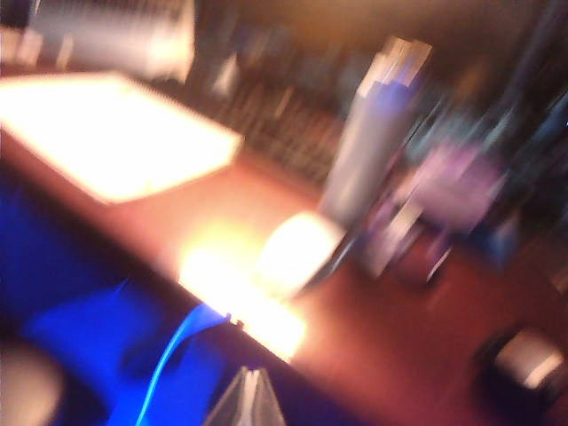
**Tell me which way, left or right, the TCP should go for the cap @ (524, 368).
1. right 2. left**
1. right

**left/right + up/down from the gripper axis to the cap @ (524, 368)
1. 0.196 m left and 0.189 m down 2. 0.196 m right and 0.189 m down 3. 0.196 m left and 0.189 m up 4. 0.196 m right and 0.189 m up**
2. 0.196 m right and 0.189 m down

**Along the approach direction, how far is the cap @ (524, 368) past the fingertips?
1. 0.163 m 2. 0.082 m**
1. 0.163 m

